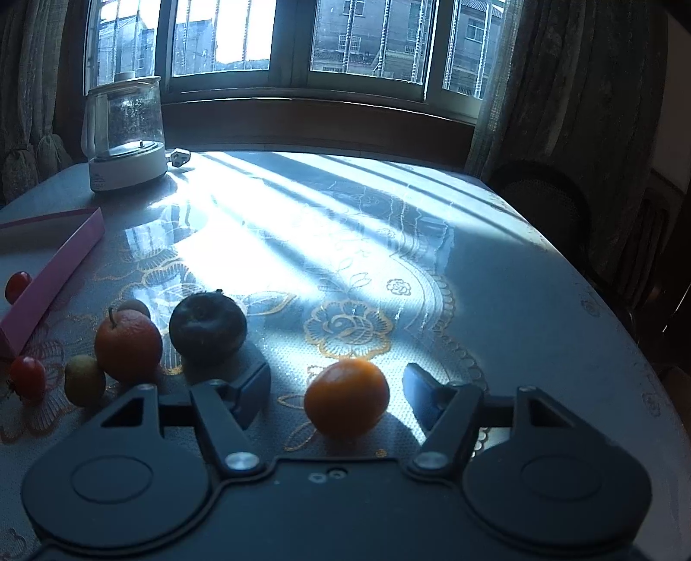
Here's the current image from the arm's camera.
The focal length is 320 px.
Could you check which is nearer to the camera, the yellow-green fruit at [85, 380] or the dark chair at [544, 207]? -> Going with the yellow-green fruit.
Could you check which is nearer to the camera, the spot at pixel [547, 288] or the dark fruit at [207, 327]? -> Going with the dark fruit at [207, 327].
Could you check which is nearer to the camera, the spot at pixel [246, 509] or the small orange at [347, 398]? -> Going with the spot at pixel [246, 509].
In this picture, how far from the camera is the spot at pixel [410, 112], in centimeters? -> That's 86 cm.
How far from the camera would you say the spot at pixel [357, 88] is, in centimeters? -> 91 cm.
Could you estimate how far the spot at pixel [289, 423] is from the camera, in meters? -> Close to 0.15 m.
